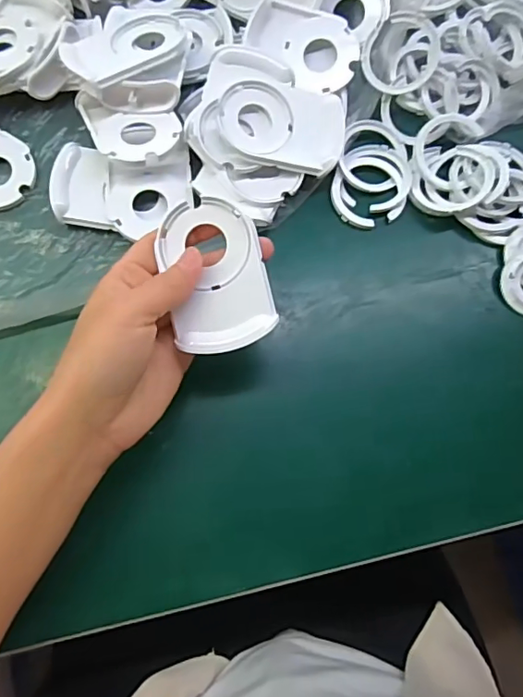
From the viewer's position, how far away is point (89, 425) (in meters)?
0.251

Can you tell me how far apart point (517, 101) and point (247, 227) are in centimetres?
23.7

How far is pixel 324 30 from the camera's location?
373 millimetres

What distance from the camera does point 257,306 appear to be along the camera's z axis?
287 mm

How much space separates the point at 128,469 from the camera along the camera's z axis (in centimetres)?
31.0

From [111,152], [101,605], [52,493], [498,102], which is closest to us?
[52,493]

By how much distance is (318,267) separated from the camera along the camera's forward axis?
0.355 metres

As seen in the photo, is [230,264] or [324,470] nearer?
[230,264]

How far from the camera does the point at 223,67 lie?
34.9 cm

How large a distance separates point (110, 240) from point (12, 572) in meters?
0.209

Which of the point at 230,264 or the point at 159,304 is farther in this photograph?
the point at 230,264

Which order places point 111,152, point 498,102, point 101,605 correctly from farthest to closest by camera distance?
point 498,102 → point 111,152 → point 101,605

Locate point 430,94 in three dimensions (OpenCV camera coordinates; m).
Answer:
(0.117, -0.178, 0.378)

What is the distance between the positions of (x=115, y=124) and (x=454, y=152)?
0.763 feet

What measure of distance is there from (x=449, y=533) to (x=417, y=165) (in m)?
0.241

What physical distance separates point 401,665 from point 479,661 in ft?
0.303

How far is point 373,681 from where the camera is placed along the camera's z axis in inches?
16.61

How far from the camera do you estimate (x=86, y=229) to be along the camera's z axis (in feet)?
1.150

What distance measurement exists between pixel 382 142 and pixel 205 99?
128 mm

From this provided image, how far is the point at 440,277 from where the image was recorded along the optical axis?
36.0 cm

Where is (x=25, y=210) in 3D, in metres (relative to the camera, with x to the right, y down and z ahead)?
(-0.164, -0.096, 0.351)

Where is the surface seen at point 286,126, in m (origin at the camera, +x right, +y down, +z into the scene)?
(0.016, -0.149, 0.352)

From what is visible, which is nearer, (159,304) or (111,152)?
(159,304)
